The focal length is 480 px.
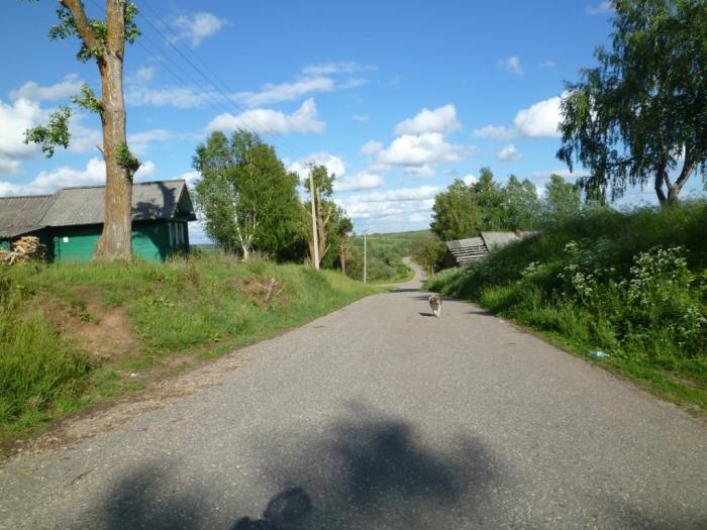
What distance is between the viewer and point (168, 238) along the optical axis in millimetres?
28188

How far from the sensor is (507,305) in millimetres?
15852

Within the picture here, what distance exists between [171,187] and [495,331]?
23.9m

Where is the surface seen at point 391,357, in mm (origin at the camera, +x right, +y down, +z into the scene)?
(670, 1644, 8555)

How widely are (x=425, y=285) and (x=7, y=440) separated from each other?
4365cm

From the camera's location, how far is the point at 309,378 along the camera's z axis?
7082 mm

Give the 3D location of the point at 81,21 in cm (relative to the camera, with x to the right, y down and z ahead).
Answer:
(-793, -709, 1409)

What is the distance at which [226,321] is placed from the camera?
12.1 meters

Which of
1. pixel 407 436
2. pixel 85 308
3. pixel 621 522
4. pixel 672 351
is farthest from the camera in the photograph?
pixel 85 308

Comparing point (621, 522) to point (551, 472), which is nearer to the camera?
point (621, 522)

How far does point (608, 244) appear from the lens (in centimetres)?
1277

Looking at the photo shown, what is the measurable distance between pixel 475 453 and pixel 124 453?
124 inches

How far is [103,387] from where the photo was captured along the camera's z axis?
22.1 feet

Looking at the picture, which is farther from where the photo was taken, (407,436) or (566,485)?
(407,436)

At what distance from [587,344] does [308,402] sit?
249 inches

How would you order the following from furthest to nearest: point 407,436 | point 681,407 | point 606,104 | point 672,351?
1. point 606,104
2. point 672,351
3. point 681,407
4. point 407,436

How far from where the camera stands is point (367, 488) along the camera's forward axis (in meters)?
3.57

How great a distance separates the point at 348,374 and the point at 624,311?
19.7 feet

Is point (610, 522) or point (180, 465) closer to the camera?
point (610, 522)

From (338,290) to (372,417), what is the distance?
2449 centimetres

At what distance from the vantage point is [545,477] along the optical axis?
12.2ft

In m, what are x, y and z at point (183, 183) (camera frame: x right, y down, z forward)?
(-10.59, -5.09, 30.09)

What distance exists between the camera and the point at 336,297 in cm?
2656
